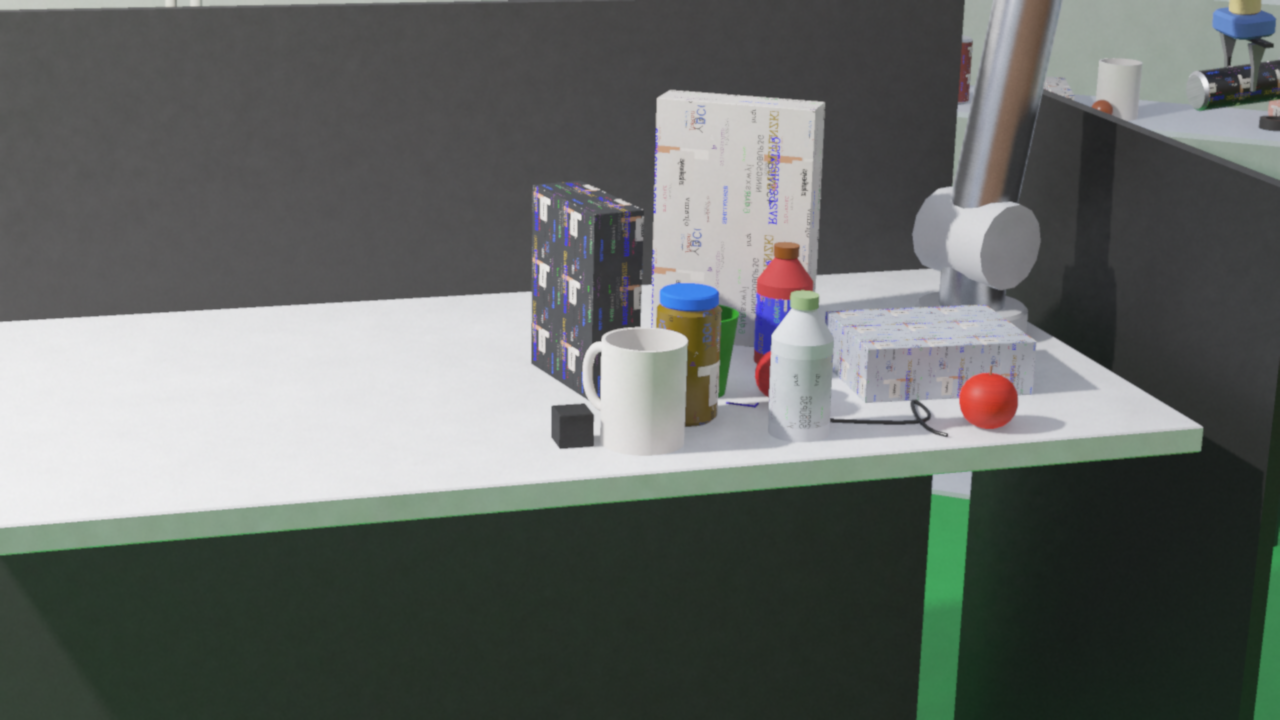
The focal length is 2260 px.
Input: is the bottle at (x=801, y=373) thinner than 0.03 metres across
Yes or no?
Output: No
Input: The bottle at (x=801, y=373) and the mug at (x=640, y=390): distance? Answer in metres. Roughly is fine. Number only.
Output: 0.2
